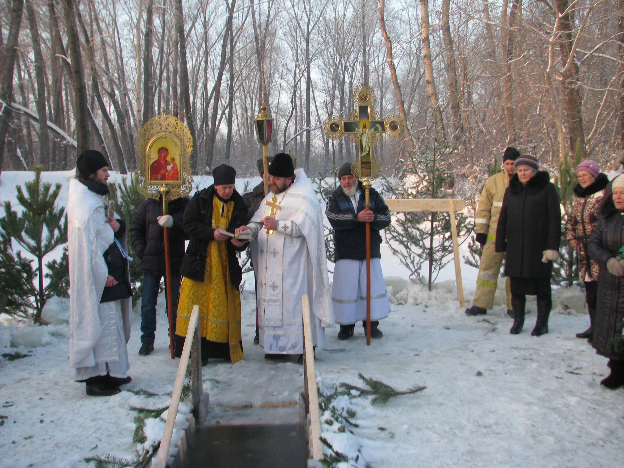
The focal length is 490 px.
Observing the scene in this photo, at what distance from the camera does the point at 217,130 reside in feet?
98.4

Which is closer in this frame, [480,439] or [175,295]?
[480,439]

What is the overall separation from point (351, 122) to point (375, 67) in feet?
94.5

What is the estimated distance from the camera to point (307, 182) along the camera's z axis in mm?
4805

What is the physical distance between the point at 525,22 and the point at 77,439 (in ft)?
36.8

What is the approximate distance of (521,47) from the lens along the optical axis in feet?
41.7

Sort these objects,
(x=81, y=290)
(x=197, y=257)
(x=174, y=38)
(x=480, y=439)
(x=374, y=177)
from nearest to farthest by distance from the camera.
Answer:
(x=480, y=439) → (x=81, y=290) → (x=197, y=257) → (x=374, y=177) → (x=174, y=38)

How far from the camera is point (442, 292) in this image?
725 centimetres

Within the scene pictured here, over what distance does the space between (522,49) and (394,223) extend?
7.21m

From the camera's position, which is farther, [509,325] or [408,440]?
[509,325]

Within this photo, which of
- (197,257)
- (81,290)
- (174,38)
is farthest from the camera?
(174,38)

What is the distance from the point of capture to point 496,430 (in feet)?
10.3

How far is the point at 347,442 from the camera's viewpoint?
2793mm

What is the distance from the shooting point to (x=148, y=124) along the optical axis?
15.7 feet

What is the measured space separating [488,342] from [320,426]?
2907 millimetres

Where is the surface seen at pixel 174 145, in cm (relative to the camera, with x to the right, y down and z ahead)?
(-136, -87, 488)

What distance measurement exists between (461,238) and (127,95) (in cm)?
2224

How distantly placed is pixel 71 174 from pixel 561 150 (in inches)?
579

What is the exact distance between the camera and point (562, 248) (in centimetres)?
675

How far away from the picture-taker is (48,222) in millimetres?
5988

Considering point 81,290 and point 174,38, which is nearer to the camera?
point 81,290

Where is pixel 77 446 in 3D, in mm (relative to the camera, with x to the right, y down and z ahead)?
(-1436, 1301, 3031)

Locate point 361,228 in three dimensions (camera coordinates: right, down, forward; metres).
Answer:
(0.54, -0.06, 5.41)
